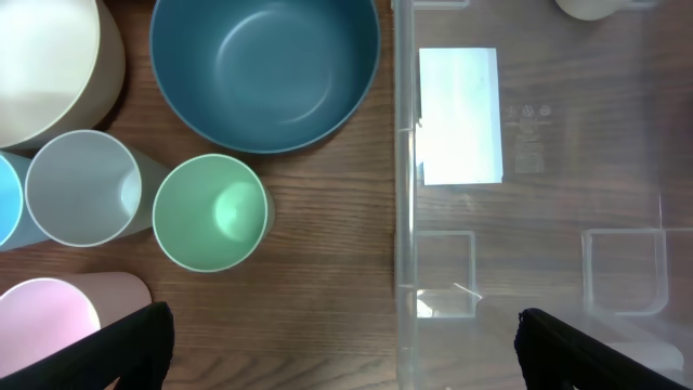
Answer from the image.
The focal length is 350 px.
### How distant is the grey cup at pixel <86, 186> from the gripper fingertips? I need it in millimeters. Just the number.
276

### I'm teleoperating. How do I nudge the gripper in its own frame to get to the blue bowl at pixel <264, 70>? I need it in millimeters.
left: 76, up: 35, forward: 264

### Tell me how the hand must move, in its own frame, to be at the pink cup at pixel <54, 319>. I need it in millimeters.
left: 227, down: 131, forward: 128

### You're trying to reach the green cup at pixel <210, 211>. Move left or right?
left

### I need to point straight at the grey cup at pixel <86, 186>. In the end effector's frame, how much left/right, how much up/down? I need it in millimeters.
left: 207, down: 42

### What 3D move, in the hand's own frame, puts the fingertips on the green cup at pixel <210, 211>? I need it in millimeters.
left: 118, down: 72, forward: 194

